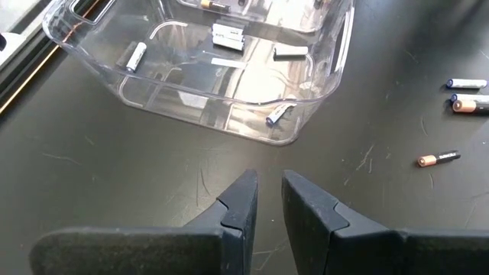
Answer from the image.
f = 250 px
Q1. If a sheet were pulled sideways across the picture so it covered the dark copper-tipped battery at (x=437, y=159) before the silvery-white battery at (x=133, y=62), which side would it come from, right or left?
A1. right

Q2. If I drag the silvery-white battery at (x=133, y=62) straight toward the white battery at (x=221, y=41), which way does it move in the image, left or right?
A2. right

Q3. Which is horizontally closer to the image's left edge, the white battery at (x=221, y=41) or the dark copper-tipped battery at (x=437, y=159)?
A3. the white battery

